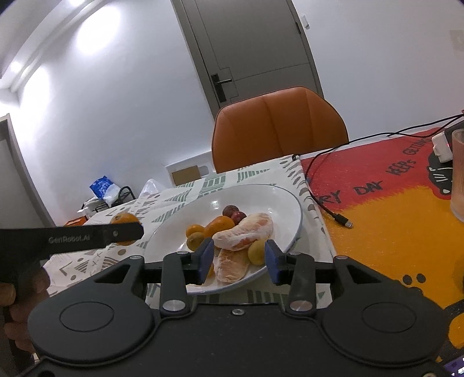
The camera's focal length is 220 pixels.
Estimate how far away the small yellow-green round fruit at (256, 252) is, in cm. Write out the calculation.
Actual span ≈ 2.6 cm
Endpoints: (255, 265), (257, 240)
Apparent span = sqrt((257 - 255)^2 + (265 - 240)^2) = 25 px
Distance from the camera = focal length * actual span / apparent span = 220 * 2.6 / 25 = 22.9 cm
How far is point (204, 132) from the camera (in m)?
1.634
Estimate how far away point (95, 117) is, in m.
1.577
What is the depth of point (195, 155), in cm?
169.0
